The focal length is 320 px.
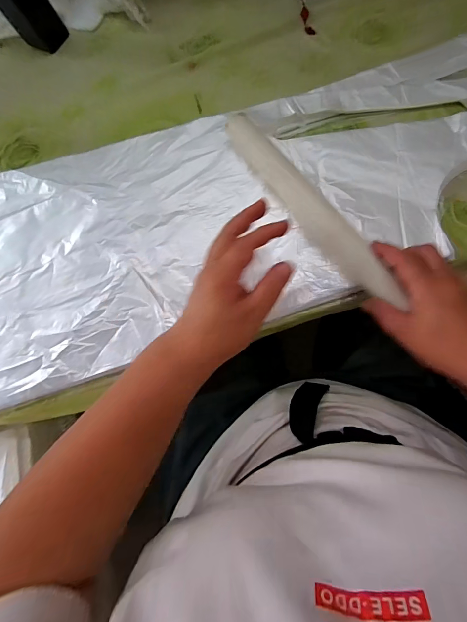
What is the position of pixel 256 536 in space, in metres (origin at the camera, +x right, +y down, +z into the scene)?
(0.020, 0.138, 0.246)

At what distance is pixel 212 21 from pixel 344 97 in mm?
289

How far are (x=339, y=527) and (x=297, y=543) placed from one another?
28 millimetres

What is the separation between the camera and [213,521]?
27.6 centimetres

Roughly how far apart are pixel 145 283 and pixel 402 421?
1.147 feet

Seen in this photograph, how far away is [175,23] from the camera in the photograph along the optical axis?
0.484m

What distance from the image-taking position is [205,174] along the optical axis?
1.417 ft

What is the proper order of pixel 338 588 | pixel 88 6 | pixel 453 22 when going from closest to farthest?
pixel 338 588 < pixel 453 22 < pixel 88 6

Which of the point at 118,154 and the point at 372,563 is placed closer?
the point at 372,563

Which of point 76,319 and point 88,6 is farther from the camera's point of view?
point 88,6

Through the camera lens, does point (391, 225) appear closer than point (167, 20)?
Yes

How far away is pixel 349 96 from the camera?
40.0 centimetres

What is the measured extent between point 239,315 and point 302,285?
13.1 cm

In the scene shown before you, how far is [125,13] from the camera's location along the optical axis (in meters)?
0.472

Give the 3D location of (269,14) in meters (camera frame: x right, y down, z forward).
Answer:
(0.061, -0.518, 0.451)

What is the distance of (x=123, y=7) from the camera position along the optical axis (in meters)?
0.468

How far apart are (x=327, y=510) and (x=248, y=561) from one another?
5.8cm

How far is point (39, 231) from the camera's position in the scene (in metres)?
0.451

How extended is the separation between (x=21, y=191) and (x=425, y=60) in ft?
2.061

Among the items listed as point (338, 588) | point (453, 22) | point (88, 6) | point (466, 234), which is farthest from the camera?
point (88, 6)

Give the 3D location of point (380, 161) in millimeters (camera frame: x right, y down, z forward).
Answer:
(203, -210, 380)

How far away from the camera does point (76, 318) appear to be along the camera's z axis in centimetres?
43.2

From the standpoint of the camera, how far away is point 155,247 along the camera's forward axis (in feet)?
1.398
